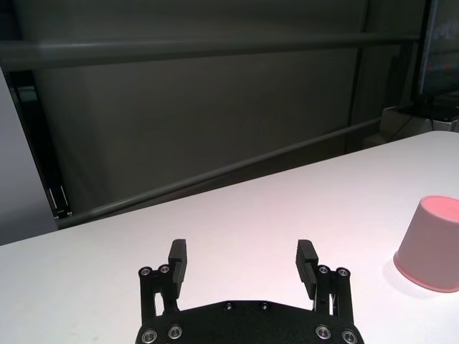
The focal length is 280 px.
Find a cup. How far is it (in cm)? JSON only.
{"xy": [426, 258], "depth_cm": 28.3}
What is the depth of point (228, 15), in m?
0.891
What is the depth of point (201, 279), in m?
0.313
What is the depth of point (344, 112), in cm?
144.5
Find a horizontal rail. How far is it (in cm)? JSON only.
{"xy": [19, 55], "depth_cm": 44.4}
